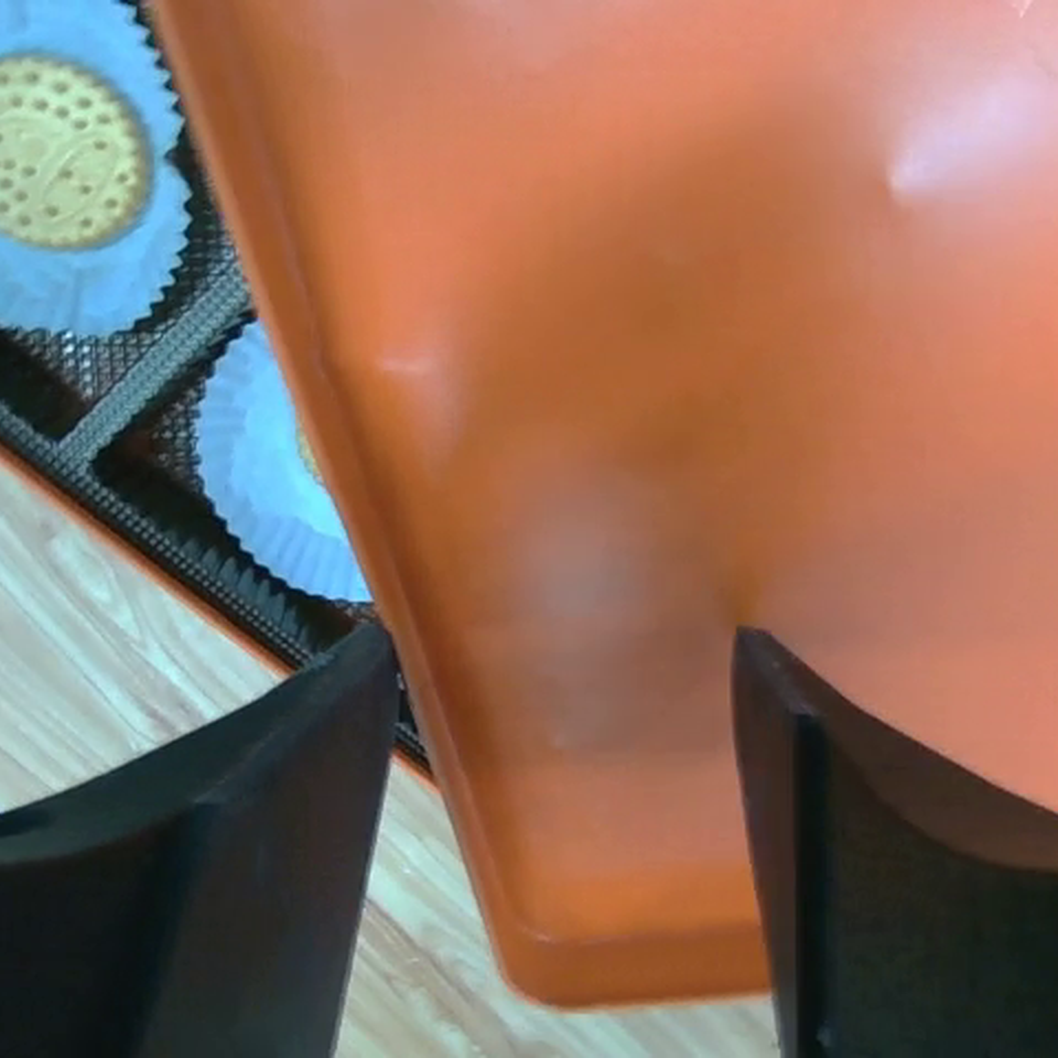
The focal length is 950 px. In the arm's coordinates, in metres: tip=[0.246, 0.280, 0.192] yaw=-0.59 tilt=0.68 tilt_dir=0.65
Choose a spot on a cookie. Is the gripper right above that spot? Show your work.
Cookie: pixel (45, 137)
Where the gripper would land: (555, 630)
Error right in the image ~ -0.104 m
Error up in the image ~ 0.095 m
Image right, in the arm's axes = (cos(yaw), sin(yaw)) = (cos(-0.59), sin(-0.59)) = (0.831, -0.556)
Image up, in the arm's axes = (-sin(yaw), cos(yaw)) = (0.556, 0.831)
Move = error right * image right + error up * image up = -0.104 * (0.831, -0.556) + 0.095 * (0.556, 0.831) = (-0.034, 0.137) m
Target = tip + move = (0.246, 0.280) + (-0.034, 0.137) = (0.212, 0.417) m
Distance to move = sqrt((-0.034)**2 + 0.137**2) = 0.141 m
Lined up (within 0.02 m)? 0.141 >= 0.02, so no
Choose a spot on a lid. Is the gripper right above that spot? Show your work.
Lid: pixel (759, 307)
Where the gripper would land: (555, 630)
Error right in the image ~ 0.025 m
Error up in the image ~ 0.052 m
Image right, in the arm's axes = (cos(yaw), sin(yaw)) = (cos(-0.59), sin(-0.59)) = (0.831, -0.556)
Image up, in the arm's axes = (-sin(yaw), cos(yaw)) = (0.556, 0.831)
Move = error right * image right + error up * image up = 0.025 * (0.831, -0.556) + 0.052 * (0.556, 0.831) = (0.050, 0.029) m
Target = tip + move = (0.246, 0.280) + (0.050, 0.029) = (0.296, 0.309) m
Distance to move = sqrt(0.050**2 + 0.029**2) = 0.058 m
Lined up (within 0.02 m)? 0.058 >= 0.02, so no
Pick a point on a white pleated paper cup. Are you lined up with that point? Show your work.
White pleated paper cup: pixel (12, 285)
Where the gripper would land: (555, 630)
Error right in the image ~ -0.117 m
Error up in the image ~ 0.058 m
Image right, in the arm's axes = (cos(yaw), sin(yaw)) = (cos(-0.59), sin(-0.59)) = (0.831, -0.556)
Image up, in the arm's axes = (-sin(yaw), cos(yaw)) = (0.556, 0.831)
Move = error right * image right + error up * image up = -0.117 * (0.831, -0.556) + 0.058 * (0.556, 0.831) = (-0.065, 0.113) m
Target = tip + move = (0.246, 0.280) + (-0.065, 0.113) = (0.181, 0.393) m
Distance to move = sqrt((-0.065)**2 + 0.113**2) = 0.130 m
Lined up (within 0.02 m)? 0.130 >= 0.02, so no
